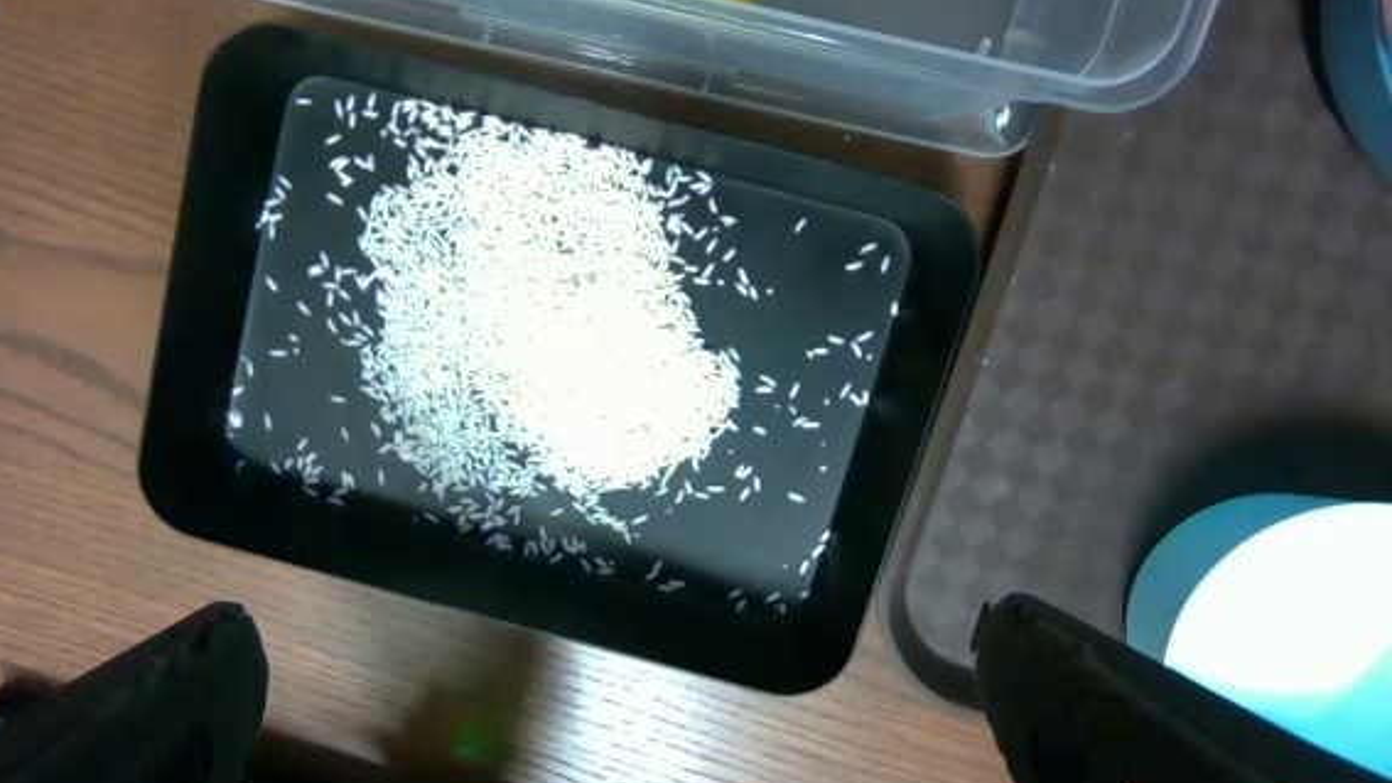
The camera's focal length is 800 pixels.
the black tray at pixel (369, 538) width (real) = 19.8 cm
physical length of the black tray at pixel (369, 538) = 28.3 cm
the black tray at pixel (369, 538) depth (from camera) = 32.6 cm
